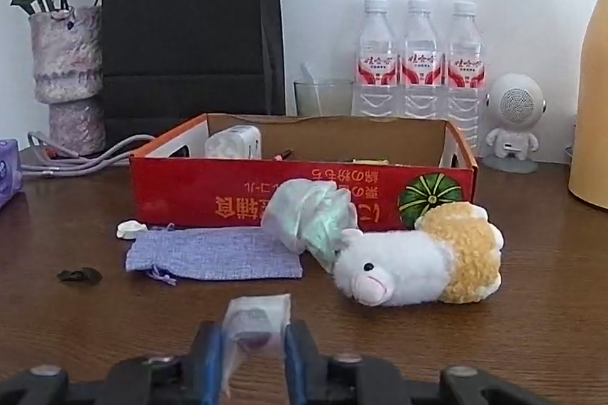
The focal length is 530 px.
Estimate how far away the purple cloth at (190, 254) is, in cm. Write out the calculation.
Real size ≈ 13.7 cm
Edges: (126, 257), (290, 251)
Size in pixels = √((290 − 126)² + (257 − 251)²) = 164 px
Distance = focal length × real size ÷ size in pixels = 530 × 13.7 ÷ 164 = 44.3 cm
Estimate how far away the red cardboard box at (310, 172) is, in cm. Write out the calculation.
Real size ≈ 32.7 cm
Edges: (130, 169), (476, 175)
Size in pixels = √((476 − 130)² + (175 − 169)²) = 346 px
Distance = focal length × real size ÷ size in pixels = 530 × 32.7 ÷ 346 = 50.1 cm
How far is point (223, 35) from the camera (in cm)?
68.8
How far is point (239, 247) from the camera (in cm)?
45.4
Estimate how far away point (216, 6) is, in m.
0.678
